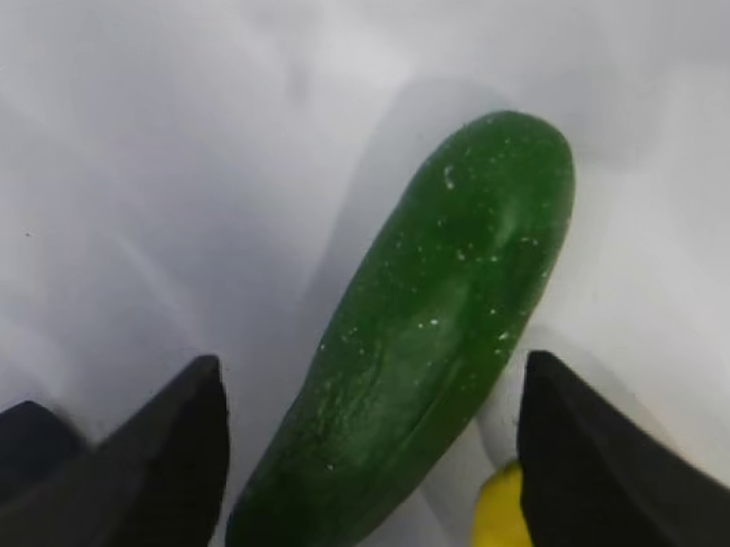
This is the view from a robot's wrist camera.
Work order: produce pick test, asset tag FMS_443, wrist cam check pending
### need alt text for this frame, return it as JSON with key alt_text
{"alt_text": "A dark green cucumber on a pale surface between black gripper fingers, with part of a yellow object at the bottom"}

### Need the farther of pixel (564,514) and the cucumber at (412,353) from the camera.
cucumber at (412,353)

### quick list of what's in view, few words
cucumber, yellow object, black gripper fingers, pale surface

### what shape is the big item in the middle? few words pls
long cylinder with a rounded end

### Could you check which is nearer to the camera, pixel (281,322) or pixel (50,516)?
pixel (50,516)

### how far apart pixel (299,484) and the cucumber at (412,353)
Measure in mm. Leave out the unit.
51

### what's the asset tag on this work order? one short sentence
The asset tag is FMS_443.

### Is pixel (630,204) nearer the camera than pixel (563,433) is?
nope

